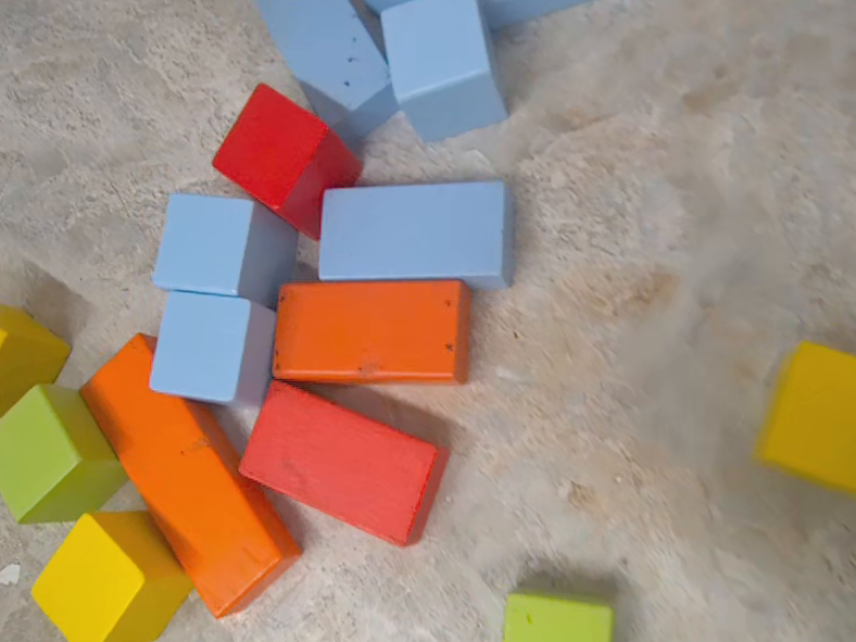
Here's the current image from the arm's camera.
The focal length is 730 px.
- What's the real length of the orange block at 211,512, longest dimension? Measure in centimeters. Digits only.
= 9.2
- How far should the jaws open to grab the orange block at 211,512? Measure in centimeters. Digits only.
= 3.3
- What depth does the camera see the orange block at 211,512 at? Measure in centimeters. Digits only.
= 23.5
